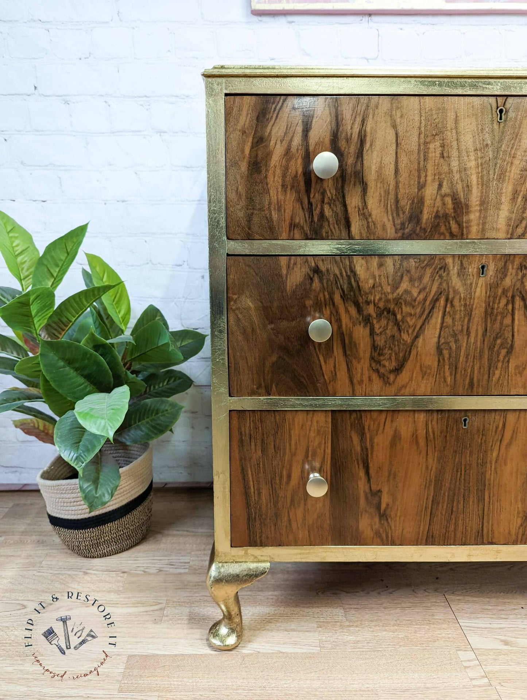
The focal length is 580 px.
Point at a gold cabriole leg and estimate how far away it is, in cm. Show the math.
Location: (229, 596)
Opposite edges: (222, 649), (236, 561)
Apparent span = √((236 - 222)² + (649 - 561)²) = 89 px
True span ≈ 12.0 cm
Distance from the camera = focal length × true span / apparent span = 580 × 12.0 / 89 = 78.2 cm
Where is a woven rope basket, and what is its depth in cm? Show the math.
Location: (108, 518)
Opposite edges: (51, 525), (151, 482)
Apparent span = √((151 - 51)² + (525 - 482)²) = 109 px
True span ≈ 17.9 cm
Distance from the camera = focal length × true span / apparent span = 580 × 17.9 / 109 = 95.2 cm
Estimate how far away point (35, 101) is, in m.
1.06
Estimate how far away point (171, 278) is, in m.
1.12
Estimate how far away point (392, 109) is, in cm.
68.6
